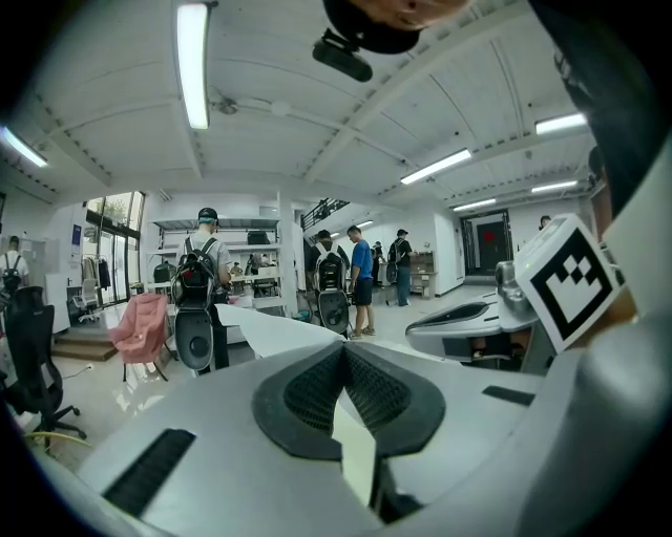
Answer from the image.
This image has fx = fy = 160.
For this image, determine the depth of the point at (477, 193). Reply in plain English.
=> From the lens, the point at (477, 193) is about 3.30 meters away.
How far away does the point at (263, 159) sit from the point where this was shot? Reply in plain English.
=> The camera is separated from the point at (263, 159) by 2.12 meters.
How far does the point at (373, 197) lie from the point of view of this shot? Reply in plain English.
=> Relative to the camera, the point at (373, 197) sits at a depth of 3.82 meters.
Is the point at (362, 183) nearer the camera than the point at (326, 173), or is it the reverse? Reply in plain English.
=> Measured from the camera, the closer of the point at (362, 183) and the point at (326, 173) is the point at (326, 173).
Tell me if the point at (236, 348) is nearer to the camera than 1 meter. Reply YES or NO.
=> NO.
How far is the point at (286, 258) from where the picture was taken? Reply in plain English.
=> The point at (286, 258) lies at roughly 2.59 meters from the camera.
